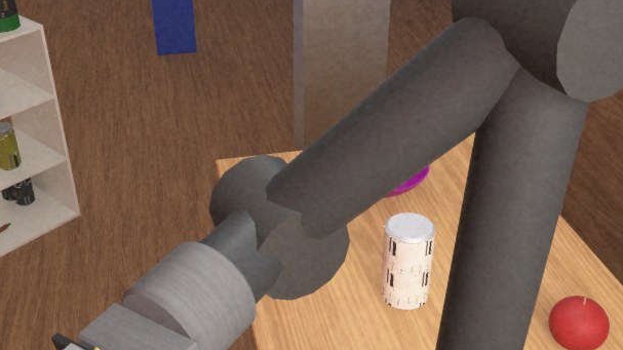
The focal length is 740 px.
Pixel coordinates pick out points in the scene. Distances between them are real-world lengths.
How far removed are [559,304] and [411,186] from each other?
1.085ft

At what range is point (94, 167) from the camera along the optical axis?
2.661 m

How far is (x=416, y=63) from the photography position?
0.434 metres

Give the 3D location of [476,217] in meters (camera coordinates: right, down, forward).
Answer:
(0.100, 0.026, 0.454)

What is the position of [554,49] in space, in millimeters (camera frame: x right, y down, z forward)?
(116, -60, 359)

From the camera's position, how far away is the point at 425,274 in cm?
98.7

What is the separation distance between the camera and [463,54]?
0.407 m

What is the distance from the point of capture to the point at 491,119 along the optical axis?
0.423 meters

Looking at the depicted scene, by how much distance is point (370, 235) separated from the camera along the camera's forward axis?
3.798 feet

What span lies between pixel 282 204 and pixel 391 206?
0.739m

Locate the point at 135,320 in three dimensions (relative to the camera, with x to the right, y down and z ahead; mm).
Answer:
(-110, 91, 458)

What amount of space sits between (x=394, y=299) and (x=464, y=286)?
1.751 ft

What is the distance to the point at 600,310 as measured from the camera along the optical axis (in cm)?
93.1

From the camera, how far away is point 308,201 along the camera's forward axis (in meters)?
0.489

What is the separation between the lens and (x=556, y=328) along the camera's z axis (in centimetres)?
93.5
